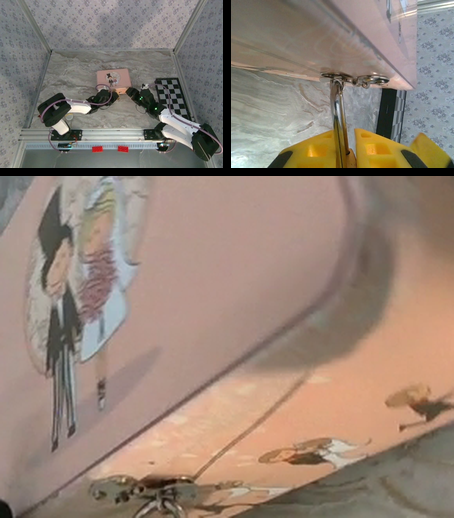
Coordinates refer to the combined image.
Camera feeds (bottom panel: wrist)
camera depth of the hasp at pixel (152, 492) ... 20cm
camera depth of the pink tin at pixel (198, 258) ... 16cm
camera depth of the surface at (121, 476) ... 19cm
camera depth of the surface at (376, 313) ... 12cm
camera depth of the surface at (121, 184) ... 21cm
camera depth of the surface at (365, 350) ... 14cm
